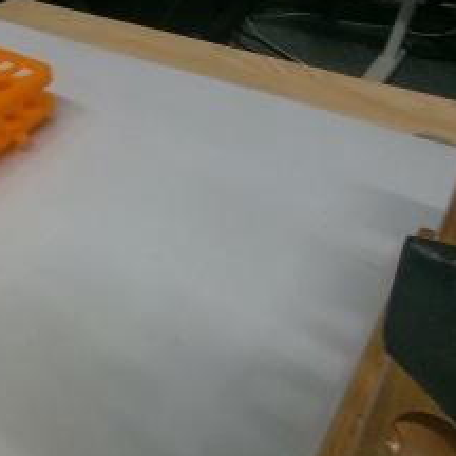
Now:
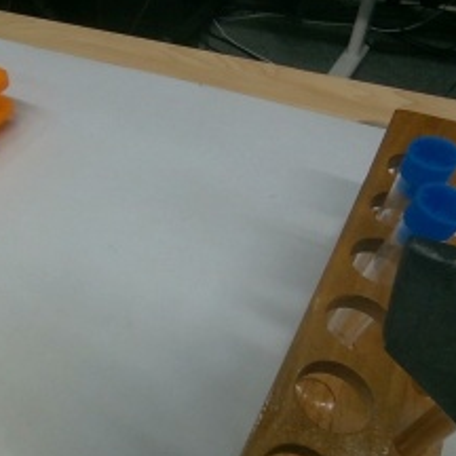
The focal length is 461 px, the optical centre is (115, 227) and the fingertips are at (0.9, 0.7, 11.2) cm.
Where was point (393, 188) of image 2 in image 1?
out of view
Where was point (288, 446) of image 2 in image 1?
out of view
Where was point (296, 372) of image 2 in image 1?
[387, 423]
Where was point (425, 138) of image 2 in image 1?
out of view
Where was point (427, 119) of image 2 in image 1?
out of view
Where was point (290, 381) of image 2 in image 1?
[380, 431]
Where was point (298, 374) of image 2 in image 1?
[389, 425]
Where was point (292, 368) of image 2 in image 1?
[383, 418]
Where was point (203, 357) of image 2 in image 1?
[254, 382]
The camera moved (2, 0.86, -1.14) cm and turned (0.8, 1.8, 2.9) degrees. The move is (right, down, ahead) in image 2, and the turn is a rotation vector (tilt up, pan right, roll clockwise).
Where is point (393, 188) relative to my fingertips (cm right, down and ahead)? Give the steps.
In image 1: out of view, so can't triangulate
Depth ≈ 17.2 cm
Right of the camera = (x - centre x) × depth / focal length = (393 - 115) × 17.2 / 461 = 10.4 cm
Down from the camera = (y - centre y) × depth / focal length = (188 - 227) × 17.2 / 461 = -1.5 cm
From the fingertips = (right, down, depth) - fingertips = (10.4, -1.5, 17.2) - (0.9, 0.7, 11.2) = (9.5, -2.2, 6.0) cm
Would closing now pinch that exact spot? no
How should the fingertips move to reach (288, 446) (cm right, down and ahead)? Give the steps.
In image 1: out of view, so can't triangulate
Depth ≈ 13.1 cm
Right of the camera = (x - centre x) × depth / focal length = (288 - 115) × 13.1 / 461 = 4.9 cm
Down from the camera = (y - centre y) × depth / focal length = (446 - 227) × 13.1 / 461 = 6.2 cm
From the fingertips = (right, down, depth) - fingertips = (4.9, 6.2, 13.1) - (0.9, 0.7, 11.2) = (4.0, 5.5, 1.9) cm
Would closing now pinch that exact spot? no
